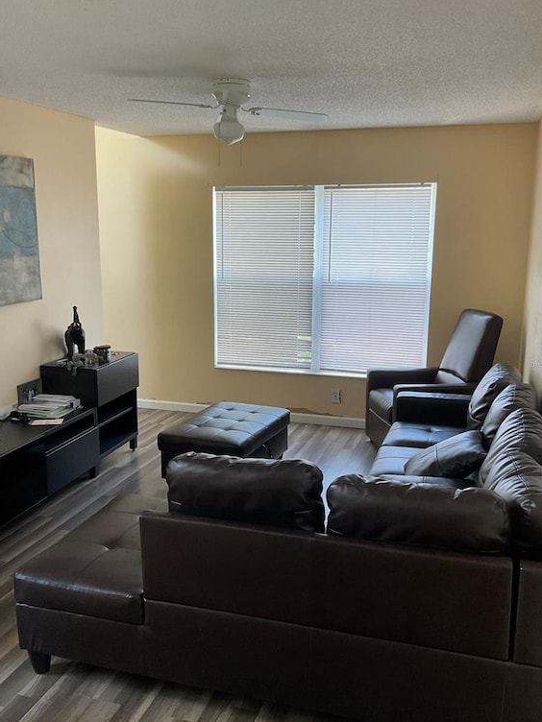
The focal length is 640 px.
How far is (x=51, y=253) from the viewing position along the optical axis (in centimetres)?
442

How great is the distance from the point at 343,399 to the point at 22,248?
113 inches

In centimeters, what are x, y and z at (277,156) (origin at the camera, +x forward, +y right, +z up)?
(534, 5, 171)

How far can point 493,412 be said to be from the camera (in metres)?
3.13

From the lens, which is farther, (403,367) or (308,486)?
(403,367)

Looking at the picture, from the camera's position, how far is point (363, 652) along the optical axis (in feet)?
6.58

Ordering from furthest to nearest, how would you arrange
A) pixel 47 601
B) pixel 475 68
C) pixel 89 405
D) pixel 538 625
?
pixel 89 405, pixel 475 68, pixel 47 601, pixel 538 625

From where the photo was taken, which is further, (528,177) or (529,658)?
(528,177)

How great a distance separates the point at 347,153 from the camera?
16.9ft

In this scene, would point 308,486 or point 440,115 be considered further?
point 440,115

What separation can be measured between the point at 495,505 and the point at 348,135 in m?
3.96

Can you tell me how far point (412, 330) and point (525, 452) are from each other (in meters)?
3.00

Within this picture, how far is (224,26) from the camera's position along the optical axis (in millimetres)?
2510

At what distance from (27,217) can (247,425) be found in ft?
6.38

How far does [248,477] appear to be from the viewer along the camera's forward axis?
2.10 metres

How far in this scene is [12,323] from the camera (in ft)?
13.3

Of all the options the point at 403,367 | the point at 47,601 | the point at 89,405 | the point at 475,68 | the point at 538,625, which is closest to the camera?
the point at 538,625

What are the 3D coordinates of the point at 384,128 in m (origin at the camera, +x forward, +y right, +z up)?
(5.01, 0.89, 1.82)

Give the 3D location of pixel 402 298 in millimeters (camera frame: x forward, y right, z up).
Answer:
(5276, 1082, 519)

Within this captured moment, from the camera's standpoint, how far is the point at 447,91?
12.0 ft

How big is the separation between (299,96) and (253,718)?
3.25 meters

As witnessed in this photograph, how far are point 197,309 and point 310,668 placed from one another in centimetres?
409

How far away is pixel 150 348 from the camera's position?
19.7ft
